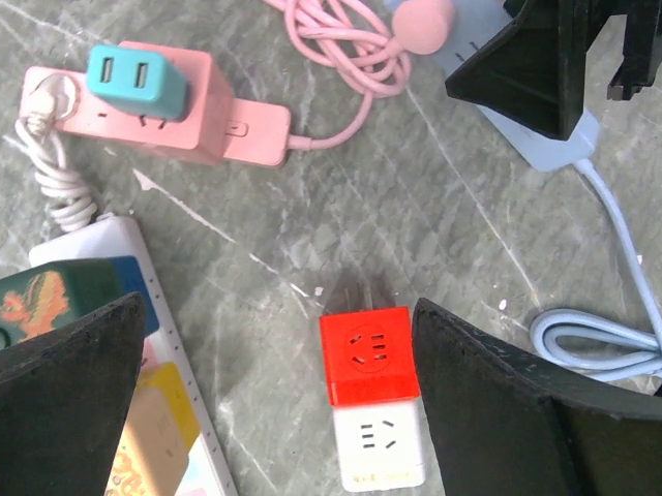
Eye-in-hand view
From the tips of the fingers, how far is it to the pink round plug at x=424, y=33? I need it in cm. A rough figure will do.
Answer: 22 cm from the fingertips.
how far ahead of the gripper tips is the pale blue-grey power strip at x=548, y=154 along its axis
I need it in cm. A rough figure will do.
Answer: Still 18 cm.
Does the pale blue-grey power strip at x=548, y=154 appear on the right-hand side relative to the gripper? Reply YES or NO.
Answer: YES.
